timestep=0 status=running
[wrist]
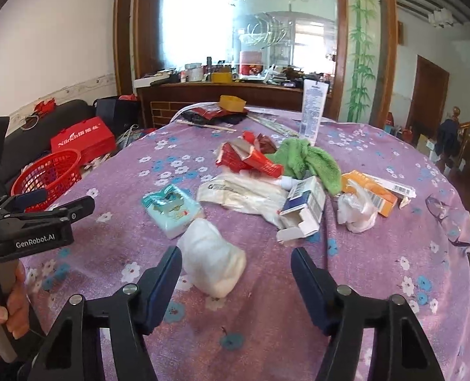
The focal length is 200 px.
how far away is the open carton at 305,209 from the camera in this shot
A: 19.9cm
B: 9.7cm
A
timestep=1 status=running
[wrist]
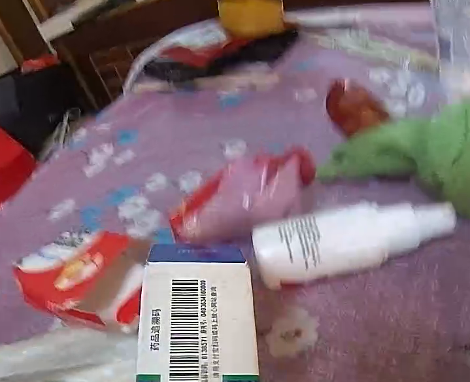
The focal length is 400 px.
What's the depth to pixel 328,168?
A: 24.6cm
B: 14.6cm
A
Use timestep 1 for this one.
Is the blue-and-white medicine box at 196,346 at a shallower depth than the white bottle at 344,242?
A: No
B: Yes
B
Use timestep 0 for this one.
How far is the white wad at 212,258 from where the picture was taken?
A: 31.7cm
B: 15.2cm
B
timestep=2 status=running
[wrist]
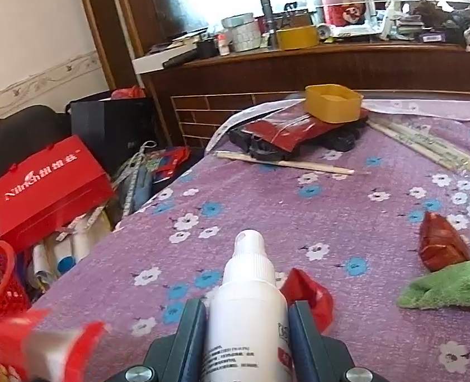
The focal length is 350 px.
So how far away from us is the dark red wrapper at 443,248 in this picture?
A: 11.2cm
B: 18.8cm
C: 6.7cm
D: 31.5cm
B
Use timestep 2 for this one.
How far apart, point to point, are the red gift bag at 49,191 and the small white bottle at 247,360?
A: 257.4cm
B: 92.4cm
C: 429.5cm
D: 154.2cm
B
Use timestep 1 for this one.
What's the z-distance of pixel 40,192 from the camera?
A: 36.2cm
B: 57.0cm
A
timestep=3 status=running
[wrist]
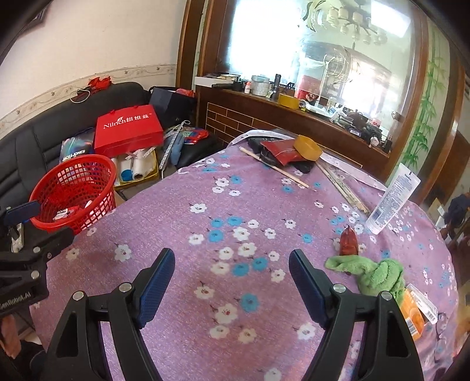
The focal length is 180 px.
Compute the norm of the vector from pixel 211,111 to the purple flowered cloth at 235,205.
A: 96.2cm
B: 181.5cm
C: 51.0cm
A
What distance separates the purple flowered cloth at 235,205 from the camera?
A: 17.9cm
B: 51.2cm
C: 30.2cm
C
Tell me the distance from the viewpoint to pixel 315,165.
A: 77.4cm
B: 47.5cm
B
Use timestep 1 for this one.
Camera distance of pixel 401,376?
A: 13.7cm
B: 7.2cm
A
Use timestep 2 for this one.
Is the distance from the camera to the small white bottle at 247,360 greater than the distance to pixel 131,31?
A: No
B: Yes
A
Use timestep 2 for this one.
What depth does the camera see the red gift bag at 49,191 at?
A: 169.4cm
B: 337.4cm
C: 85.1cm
C
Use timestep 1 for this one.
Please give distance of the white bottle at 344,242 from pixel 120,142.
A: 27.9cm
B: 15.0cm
A
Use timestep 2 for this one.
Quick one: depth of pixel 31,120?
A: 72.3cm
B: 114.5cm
B
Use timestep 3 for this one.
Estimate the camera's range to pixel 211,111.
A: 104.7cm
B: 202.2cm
A
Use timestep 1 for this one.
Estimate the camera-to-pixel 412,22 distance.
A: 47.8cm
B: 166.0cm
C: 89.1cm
A
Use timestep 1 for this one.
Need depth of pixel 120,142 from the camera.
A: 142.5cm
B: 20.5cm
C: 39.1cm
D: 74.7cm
C
